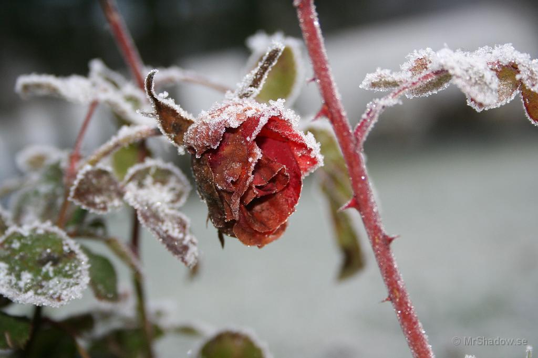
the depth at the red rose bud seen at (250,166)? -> 15.3 centimetres
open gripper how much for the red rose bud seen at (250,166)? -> 3.7 centimetres
